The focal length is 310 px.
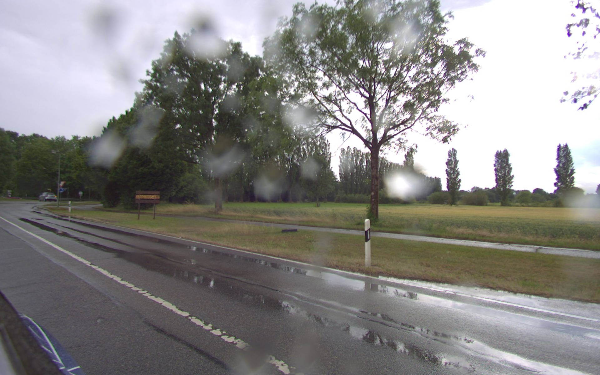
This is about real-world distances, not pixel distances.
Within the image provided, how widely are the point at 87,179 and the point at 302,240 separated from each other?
33581 millimetres

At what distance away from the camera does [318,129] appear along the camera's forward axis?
1892 centimetres

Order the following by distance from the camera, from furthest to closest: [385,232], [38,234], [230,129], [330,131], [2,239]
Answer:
[230,129] > [330,131] > [385,232] > [38,234] > [2,239]

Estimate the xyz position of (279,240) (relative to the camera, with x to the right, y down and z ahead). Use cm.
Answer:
(-61, 199, 1194)

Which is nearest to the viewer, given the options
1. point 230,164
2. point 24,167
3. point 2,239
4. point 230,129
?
point 2,239

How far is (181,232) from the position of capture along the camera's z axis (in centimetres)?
1435

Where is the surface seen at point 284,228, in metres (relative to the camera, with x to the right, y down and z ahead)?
(-0.58, 2.20, 16.64)

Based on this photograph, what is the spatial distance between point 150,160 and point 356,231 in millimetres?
23111

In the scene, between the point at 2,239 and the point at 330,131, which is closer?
the point at 2,239

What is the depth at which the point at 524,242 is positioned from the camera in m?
11.8

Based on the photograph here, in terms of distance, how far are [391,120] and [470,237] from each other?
8.56 metres

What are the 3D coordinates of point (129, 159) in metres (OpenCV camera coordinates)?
(-16.08, -2.50, 30.18)

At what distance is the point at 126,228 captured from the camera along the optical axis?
1504 cm

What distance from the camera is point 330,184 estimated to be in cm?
6311

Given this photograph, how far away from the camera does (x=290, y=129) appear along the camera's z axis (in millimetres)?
13430

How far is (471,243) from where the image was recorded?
1175cm

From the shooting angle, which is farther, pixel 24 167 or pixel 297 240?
pixel 24 167

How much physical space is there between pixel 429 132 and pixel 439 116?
57.5 inches

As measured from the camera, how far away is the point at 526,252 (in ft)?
30.2

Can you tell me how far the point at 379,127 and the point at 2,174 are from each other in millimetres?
57796

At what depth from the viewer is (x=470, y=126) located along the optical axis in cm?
1494

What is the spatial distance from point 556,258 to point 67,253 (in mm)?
12640

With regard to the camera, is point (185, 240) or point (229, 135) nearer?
point (185, 240)
